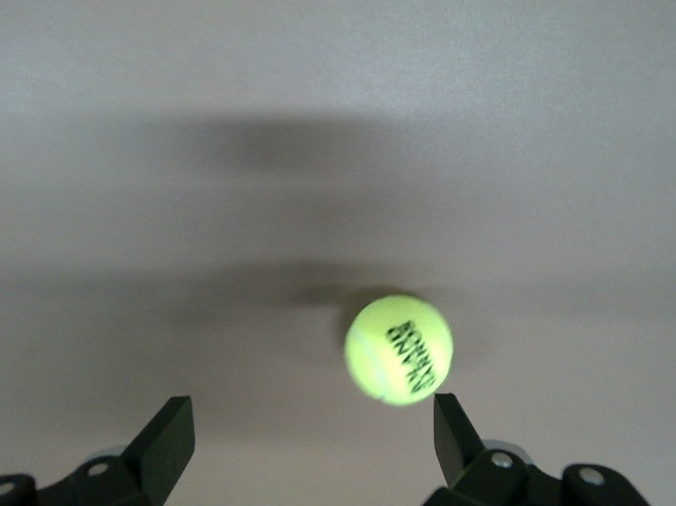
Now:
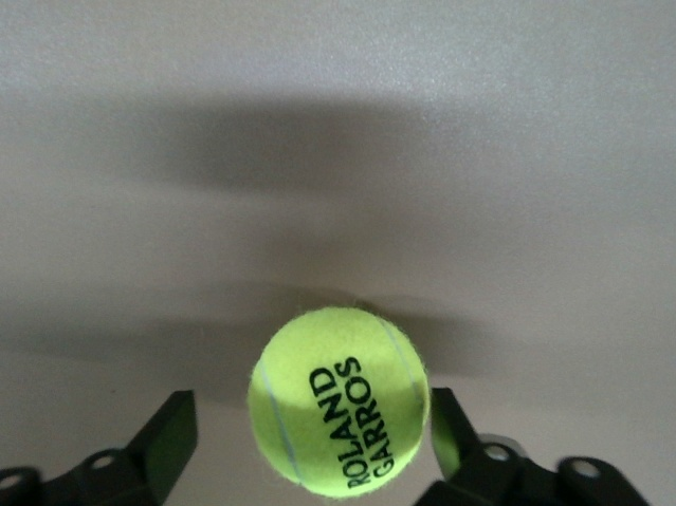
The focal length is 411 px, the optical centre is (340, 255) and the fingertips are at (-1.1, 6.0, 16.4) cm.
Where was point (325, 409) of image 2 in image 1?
[398, 348]
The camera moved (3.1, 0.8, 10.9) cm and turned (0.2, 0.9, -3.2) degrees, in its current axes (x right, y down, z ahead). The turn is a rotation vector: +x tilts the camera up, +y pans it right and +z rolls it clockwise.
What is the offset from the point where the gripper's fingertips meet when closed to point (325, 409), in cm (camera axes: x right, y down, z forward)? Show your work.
In image 1: (398, 348)
Lens distortion: small
Without the rotation = (398, 348) rotated by (-0.2, -0.9, 3.2) degrees = (386, 352)
Shift in x = 386 − 325 = 61 px
Pixels from centre = 386 − 340 = 46 px
Depth = (focal length × move right − pixels from centre × move ahead) / shift = (411 × 3.1 − 46 × 10.9) / 61 = (1274.1 − 501.4) / 61 = 772.7 / 61 = 12.7 cm
Right of the camera = (x − centre x) × depth / focal length = (325 − 340) × 12.7 / 411 = -0.5 cm
Down from the camera = (y − centre y) × depth / focal length = (409 − 255) × 12.7 / 411 = 4.8 cm
From the fingertips = (right, down, depth) − fingertips = (-0.5, 4.8, 12.7) − (-1.1, 6.0, 16.4) = (0.6, -1.2, -3.7) cm
Between the fingers? maybe
